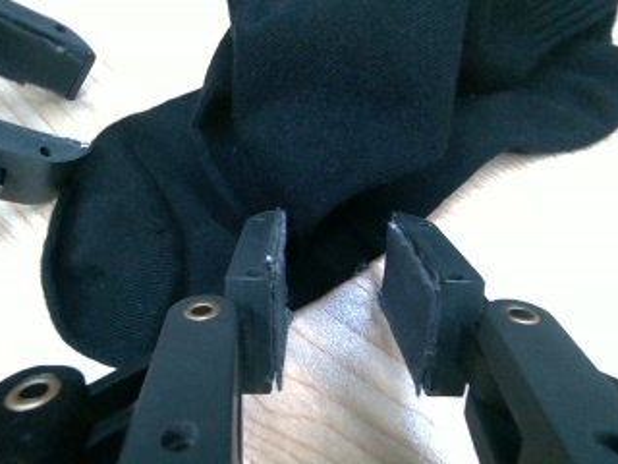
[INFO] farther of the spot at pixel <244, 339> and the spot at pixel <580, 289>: The spot at pixel <580, 289>.
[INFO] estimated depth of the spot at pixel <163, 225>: 103mm.
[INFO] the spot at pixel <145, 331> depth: 92mm.
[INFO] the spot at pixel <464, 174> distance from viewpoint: 111mm.
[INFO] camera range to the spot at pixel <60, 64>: 133mm.
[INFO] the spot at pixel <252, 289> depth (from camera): 66mm.
